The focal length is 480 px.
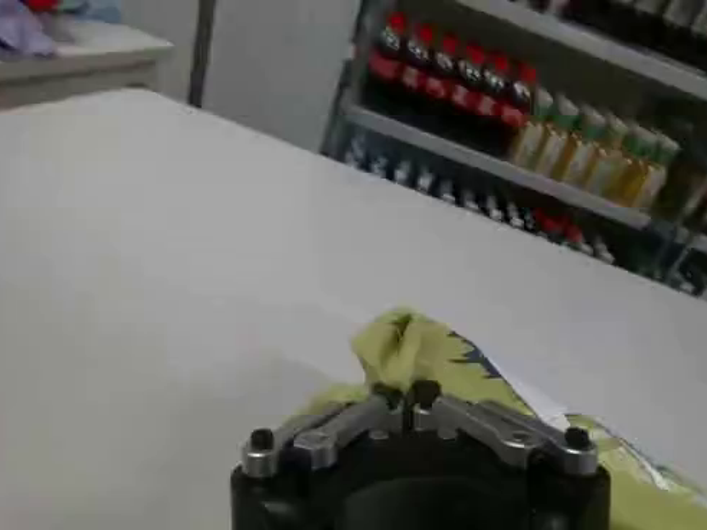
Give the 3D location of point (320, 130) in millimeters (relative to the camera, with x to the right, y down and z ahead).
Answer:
(-127, -526, 1875)

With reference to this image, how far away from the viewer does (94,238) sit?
34.6 centimetres

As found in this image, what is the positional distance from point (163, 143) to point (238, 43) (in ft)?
4.857

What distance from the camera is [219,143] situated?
22.50 inches

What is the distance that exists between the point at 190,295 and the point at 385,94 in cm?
109.5

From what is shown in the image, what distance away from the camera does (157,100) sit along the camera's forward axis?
62.8cm

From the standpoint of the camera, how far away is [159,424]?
0.233 metres

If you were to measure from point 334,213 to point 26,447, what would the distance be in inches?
13.59

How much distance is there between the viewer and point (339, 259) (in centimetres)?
42.3

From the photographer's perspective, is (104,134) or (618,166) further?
(618,166)

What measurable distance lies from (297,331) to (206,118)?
0.414m

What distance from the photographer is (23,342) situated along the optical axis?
0.251 m

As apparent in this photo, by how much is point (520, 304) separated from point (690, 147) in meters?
1.118

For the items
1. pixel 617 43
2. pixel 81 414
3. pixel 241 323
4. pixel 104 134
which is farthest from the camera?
pixel 617 43

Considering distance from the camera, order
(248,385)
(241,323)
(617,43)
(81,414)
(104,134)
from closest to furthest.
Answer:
(81,414) → (248,385) → (241,323) → (104,134) → (617,43)

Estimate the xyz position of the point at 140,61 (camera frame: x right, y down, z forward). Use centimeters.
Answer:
(-37.9, -36.4, 86.7)

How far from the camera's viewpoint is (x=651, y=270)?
125.2 centimetres

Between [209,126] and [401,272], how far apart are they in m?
0.334

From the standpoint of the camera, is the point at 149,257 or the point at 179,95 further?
the point at 179,95

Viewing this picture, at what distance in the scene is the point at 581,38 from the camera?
1138 millimetres

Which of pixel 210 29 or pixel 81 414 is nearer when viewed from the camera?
pixel 81 414

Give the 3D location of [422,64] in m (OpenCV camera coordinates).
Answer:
(0.180, -0.520, 1.228)

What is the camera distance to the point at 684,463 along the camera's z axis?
32.4cm
